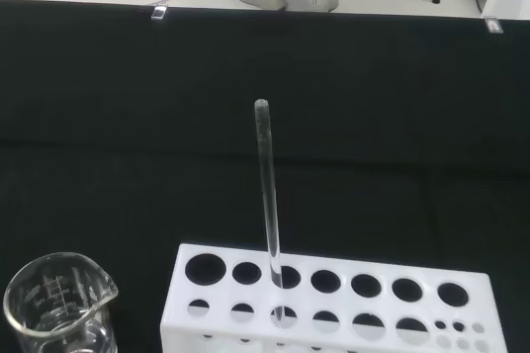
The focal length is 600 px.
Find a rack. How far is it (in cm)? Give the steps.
Position in the image: (336, 304)
Edges: (166, 298), (493, 298)
Size in the image = 493 - 166 = 327 px
Physical size ≈ 22.8 cm
Distance = focal length × physical size / size in the image = 600 × 22.8 / 327 = 41.8 cm
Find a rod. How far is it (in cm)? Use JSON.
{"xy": [266, 185], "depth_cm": 37.4}
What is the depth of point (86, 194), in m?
0.626
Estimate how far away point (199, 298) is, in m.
0.424
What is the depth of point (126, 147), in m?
0.682
